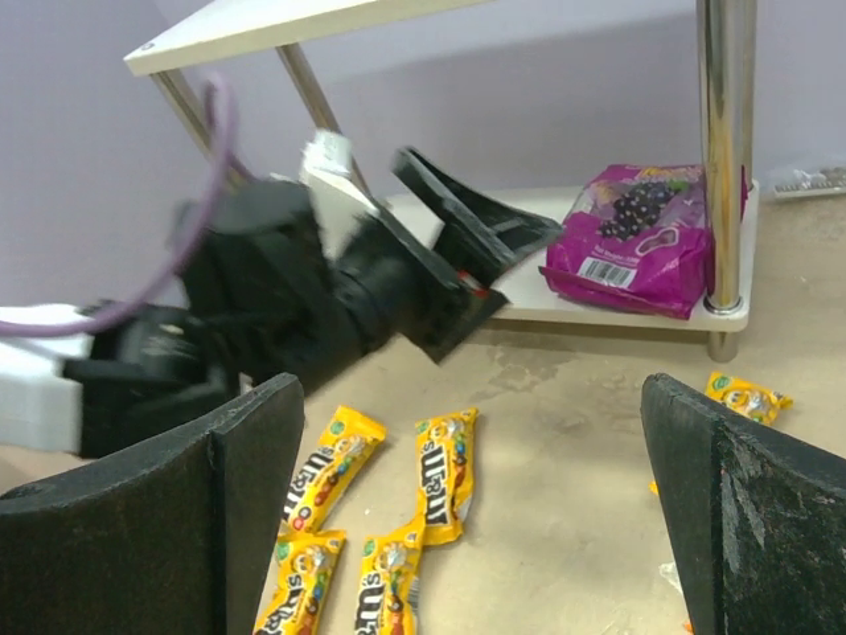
### If only the right half of the picture were blacked out, would the purple pouch be mostly blacked out too?
yes

### For an observer opposite the camera and looking at it, does the purple pouch appear to the right of the packet at column 353, row 435?
no

